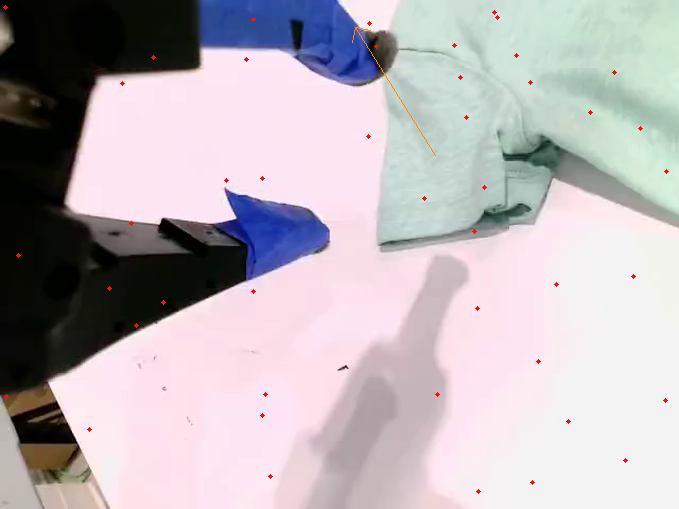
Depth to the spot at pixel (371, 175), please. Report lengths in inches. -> 6.3 in
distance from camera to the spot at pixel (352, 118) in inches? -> 6.8 in
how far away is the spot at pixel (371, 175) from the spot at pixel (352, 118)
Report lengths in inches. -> 1.1 in
